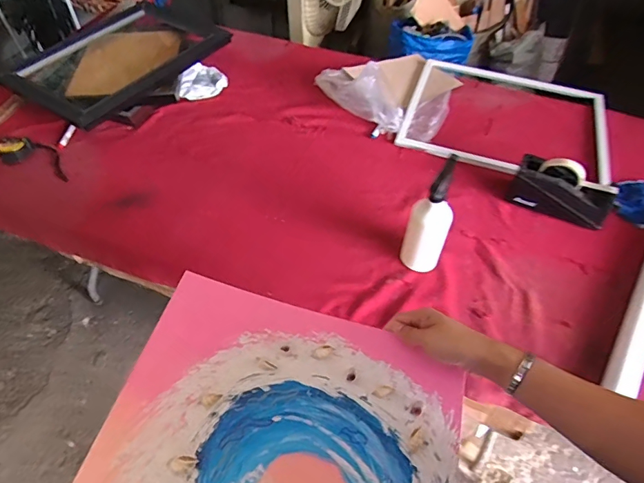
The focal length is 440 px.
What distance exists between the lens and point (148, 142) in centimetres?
110.2

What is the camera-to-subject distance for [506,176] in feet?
3.496

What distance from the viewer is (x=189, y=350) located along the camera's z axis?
1.810 feet

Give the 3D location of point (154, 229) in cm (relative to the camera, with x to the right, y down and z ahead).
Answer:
(-35.6, -2.6, 93.4)

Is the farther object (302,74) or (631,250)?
(302,74)

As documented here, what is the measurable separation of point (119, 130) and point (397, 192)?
2.362 feet

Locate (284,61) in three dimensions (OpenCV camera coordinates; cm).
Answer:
(-11.3, -53.2, 130.2)

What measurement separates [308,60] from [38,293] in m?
1.347

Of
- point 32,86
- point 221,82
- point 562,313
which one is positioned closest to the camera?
point 562,313

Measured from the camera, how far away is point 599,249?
931 millimetres

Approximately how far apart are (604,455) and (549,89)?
1.166 meters

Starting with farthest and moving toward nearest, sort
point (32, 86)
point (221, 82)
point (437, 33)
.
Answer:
1. point (437, 33)
2. point (221, 82)
3. point (32, 86)

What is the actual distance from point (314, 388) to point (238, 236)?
1.538 ft

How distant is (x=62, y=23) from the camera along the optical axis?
6.693ft

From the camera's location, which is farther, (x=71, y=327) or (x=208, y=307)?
(x=71, y=327)

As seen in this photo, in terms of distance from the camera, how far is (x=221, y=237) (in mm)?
937

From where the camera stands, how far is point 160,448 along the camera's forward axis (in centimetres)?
47.9

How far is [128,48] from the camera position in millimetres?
1396

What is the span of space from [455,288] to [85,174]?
865 millimetres

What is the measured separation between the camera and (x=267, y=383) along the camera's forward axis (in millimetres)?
543

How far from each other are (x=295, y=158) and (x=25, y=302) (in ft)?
4.320

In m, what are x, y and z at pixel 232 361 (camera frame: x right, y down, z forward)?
(-0.113, 0.150, 0.550)
